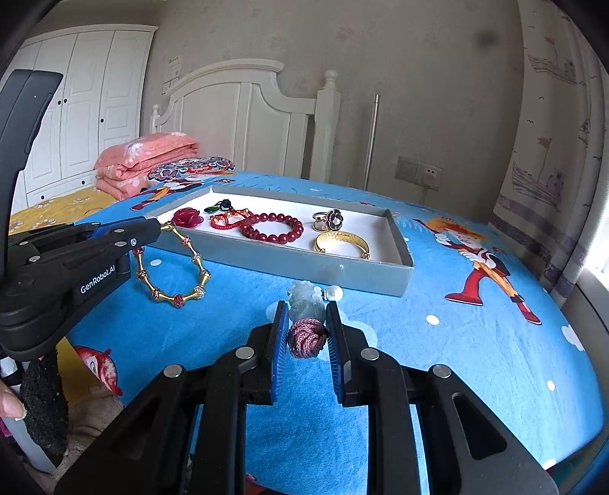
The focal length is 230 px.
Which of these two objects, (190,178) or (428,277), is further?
(190,178)

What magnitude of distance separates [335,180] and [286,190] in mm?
510

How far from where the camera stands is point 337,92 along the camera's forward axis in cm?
76.5

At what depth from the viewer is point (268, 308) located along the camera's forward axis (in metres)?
0.176

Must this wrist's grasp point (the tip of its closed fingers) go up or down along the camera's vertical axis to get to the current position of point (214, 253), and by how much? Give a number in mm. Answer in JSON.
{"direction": "up", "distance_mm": 35}

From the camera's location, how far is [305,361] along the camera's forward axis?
13.6 centimetres

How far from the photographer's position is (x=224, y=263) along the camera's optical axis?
0.219 meters

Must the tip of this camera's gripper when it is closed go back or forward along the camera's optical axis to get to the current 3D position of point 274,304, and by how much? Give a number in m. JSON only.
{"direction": "forward", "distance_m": 0.052}

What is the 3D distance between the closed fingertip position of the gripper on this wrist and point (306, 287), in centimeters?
1.8

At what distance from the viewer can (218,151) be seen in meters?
1.143

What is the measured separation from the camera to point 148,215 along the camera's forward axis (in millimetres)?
231

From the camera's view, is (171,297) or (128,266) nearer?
(128,266)

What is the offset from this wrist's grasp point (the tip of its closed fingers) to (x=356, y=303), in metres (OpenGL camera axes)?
(0.041, -0.007, -0.063)

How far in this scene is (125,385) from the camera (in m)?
0.092

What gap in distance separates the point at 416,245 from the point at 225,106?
118.3cm

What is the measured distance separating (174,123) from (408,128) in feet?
4.792

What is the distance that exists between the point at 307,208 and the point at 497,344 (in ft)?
0.998

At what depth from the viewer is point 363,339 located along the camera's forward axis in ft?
0.293

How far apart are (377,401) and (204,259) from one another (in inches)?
8.38

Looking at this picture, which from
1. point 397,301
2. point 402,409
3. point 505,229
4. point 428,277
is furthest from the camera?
point 505,229

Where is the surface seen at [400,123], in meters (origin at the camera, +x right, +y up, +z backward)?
(0.352, 0.480, -0.732)

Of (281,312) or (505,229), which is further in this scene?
(505,229)

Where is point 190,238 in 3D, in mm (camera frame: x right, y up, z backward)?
(-114, 13, -213)

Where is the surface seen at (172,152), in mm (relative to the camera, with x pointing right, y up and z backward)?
(-734, 545, -1054)

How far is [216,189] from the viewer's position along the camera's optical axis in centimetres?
36.8

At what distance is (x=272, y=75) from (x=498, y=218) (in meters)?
1.055

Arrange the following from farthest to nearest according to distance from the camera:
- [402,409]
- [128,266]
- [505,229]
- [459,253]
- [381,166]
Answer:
[381,166] > [505,229] > [459,253] > [128,266] > [402,409]
